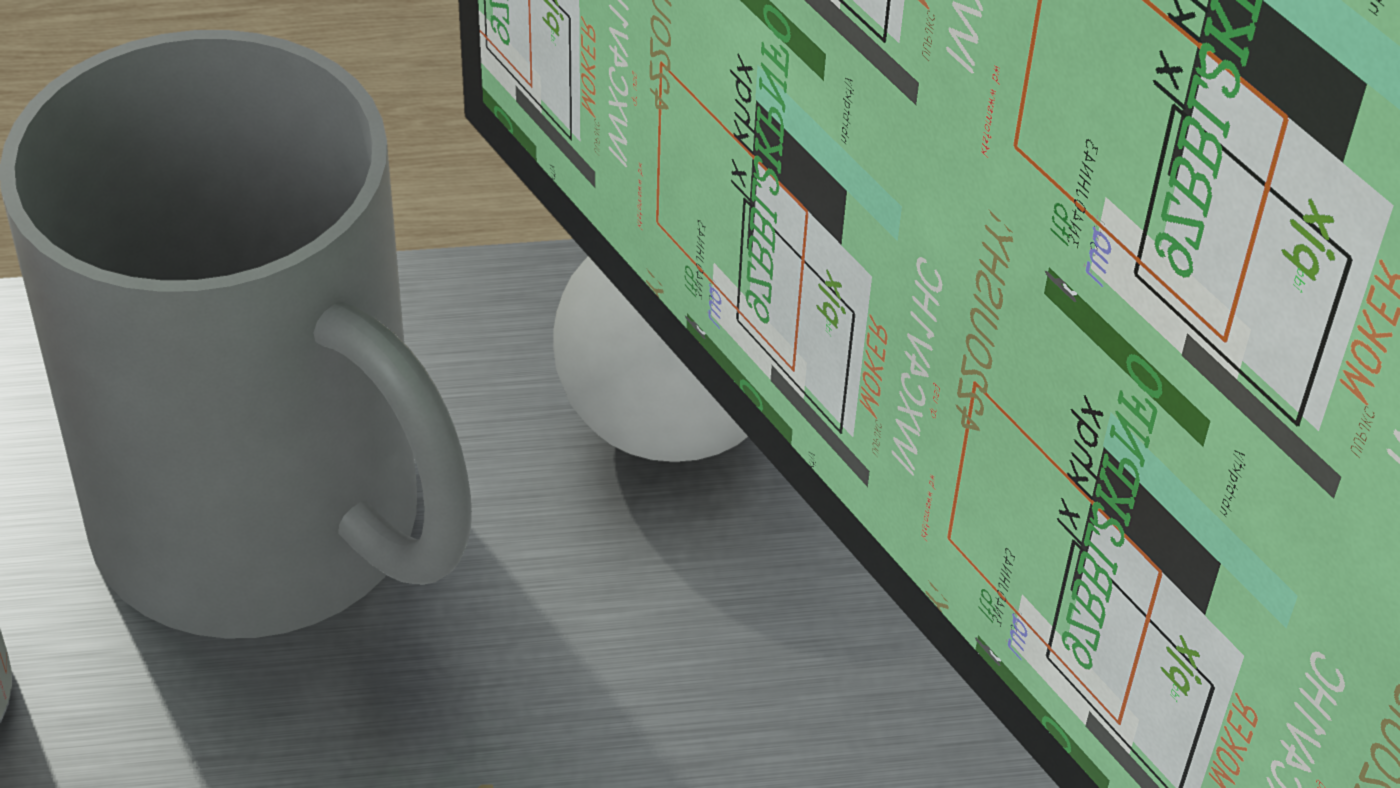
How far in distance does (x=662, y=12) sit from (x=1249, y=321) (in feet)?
0.444

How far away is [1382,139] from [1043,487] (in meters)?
0.104

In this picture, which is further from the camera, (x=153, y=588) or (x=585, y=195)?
(x=153, y=588)

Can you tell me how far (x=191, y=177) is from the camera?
56.5 cm

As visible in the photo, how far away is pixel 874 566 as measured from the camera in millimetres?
423

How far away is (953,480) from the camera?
38.5 cm

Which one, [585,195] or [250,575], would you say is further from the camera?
[250,575]

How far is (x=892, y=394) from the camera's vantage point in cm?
39.0

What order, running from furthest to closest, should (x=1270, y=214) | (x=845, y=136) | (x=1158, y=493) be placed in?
(x=845, y=136) > (x=1158, y=493) > (x=1270, y=214)

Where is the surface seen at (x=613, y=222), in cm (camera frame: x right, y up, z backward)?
(-1.6, 3.1, -45.6)

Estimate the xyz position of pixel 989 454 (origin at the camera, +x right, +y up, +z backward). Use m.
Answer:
(0.043, -0.009, -0.372)

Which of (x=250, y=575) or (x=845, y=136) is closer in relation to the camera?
(x=845, y=136)

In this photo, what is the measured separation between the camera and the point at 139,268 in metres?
0.576

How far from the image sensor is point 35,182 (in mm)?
525

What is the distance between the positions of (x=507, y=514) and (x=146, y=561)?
3.48 inches

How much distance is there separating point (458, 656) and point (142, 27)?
4.238 ft

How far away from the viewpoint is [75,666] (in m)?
0.565

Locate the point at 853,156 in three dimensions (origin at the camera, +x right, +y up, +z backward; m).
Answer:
(0.023, 0.035, -0.369)

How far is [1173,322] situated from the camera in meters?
0.317

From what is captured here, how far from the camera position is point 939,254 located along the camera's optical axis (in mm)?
360

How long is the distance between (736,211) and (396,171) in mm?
1296

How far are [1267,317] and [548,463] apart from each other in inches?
12.94

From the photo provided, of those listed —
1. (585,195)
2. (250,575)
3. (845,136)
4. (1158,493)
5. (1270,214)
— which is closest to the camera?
(1270,214)
